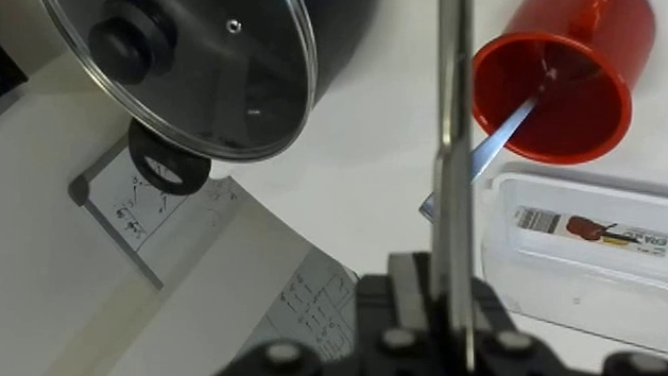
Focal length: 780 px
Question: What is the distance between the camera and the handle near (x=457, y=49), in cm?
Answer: 14.4

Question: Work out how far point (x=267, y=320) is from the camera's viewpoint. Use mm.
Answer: 1511

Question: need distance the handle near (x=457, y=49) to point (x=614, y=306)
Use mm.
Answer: 436

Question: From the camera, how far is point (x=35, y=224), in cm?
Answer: 130.3

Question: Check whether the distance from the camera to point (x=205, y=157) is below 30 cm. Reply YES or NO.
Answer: NO.

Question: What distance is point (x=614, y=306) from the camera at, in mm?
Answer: 535

